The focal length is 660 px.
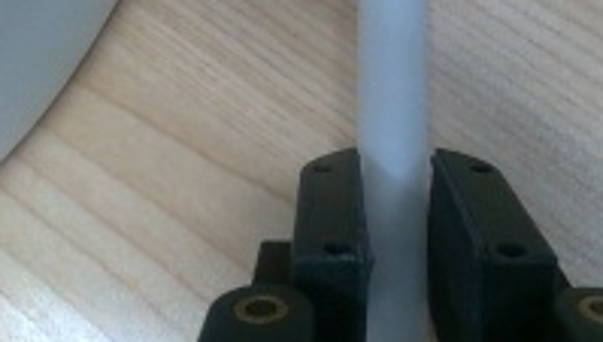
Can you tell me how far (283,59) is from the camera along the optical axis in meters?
0.12

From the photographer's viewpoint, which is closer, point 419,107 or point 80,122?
point 419,107

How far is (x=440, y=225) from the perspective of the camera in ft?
0.29

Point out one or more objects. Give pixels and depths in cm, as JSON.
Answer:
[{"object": "thin white strip", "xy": [395, 43], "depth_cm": 9.7}]

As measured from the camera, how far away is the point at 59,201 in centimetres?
12.1

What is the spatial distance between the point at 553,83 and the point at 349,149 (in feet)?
0.14

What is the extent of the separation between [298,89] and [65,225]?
0.05 m

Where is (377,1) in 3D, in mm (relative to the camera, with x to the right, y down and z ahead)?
(11, -25, 98)

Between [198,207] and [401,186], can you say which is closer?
[401,186]

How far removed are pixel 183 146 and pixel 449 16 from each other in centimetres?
5.4

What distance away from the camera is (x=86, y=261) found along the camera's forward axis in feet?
0.39

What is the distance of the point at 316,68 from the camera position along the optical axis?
0.394 ft

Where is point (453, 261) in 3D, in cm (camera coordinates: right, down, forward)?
(1.9, 1.2, 8.3)

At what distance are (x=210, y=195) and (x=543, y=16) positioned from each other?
0.223 ft

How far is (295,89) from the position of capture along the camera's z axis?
0.12 m

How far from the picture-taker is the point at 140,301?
0.12 meters

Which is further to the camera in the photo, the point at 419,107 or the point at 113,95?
the point at 113,95

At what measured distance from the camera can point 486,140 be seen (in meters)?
0.11
